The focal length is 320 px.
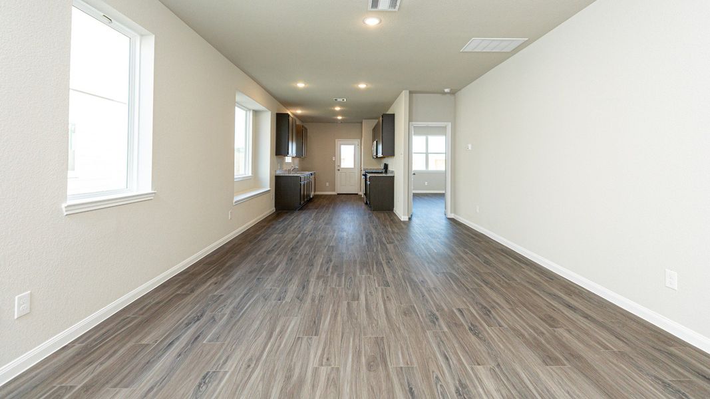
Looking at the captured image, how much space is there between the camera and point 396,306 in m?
2.48

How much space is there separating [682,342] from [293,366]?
2.37 meters

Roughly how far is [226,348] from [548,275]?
3019 mm

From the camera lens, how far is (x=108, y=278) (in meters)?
2.27

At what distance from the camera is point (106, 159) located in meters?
2.54

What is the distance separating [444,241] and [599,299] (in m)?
2.13

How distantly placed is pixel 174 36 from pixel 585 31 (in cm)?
388

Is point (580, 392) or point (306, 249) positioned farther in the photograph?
point (306, 249)

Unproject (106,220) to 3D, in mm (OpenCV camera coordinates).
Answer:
(-1747, 148, 2279)

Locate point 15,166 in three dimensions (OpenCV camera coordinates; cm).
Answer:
(-170, -17, 163)

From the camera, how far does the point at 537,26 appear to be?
11.1ft

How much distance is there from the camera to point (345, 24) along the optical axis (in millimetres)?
3402

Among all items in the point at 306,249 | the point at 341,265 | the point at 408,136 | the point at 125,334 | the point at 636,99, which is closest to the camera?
the point at 125,334

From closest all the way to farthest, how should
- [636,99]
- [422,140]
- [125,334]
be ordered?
[125,334] → [636,99] → [422,140]

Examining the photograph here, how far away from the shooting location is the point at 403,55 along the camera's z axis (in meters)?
4.33

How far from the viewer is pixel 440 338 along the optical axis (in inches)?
79.5

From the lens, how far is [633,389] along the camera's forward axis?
1561mm

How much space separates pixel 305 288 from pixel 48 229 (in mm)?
1758

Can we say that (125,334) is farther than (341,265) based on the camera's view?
No

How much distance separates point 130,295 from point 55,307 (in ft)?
2.10

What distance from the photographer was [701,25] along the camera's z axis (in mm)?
2008

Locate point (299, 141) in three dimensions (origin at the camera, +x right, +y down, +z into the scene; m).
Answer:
(-1.53, -1.59, 8.97)
